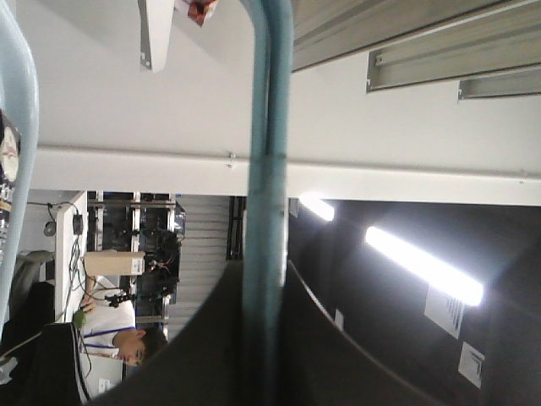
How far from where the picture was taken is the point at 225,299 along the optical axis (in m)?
0.091

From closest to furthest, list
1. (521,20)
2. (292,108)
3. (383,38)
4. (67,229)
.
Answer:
(383,38)
(521,20)
(292,108)
(67,229)

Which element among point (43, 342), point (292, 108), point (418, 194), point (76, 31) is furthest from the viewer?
point (418, 194)

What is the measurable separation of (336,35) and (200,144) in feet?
2.064

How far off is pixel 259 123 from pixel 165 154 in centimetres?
114.0

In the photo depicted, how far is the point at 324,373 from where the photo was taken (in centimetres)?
6.6

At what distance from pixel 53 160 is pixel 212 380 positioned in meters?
1.191

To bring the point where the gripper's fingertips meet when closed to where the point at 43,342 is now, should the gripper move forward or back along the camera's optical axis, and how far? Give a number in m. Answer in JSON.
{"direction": "forward", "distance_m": 0.243}

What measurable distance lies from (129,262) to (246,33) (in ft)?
4.295

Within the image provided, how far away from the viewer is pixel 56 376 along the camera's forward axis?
13.91 inches

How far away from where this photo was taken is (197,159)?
1214mm

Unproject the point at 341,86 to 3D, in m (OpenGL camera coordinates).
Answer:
(0.241, 0.300, -1.251)

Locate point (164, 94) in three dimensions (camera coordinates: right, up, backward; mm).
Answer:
(-269, 255, -1154)

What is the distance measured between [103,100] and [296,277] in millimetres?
1135

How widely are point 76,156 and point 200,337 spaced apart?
1169mm

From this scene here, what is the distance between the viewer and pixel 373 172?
4.464 feet

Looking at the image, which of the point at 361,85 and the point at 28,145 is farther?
the point at 361,85

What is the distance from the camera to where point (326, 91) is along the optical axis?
1.246 m

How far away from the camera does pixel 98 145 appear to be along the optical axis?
3.757 ft

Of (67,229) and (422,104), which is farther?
(67,229)

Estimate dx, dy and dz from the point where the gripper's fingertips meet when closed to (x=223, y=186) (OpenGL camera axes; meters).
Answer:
(-0.114, 0.029, -1.137)

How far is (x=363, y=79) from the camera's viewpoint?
1260 mm

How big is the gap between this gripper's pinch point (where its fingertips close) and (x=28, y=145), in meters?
0.192

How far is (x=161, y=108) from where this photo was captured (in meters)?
1.162

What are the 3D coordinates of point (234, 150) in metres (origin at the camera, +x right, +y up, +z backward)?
(-0.080, 0.106, -1.246)

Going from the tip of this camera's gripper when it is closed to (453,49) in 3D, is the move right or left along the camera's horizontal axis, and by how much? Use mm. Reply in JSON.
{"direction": "right", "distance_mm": 385}

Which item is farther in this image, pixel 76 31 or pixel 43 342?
pixel 76 31
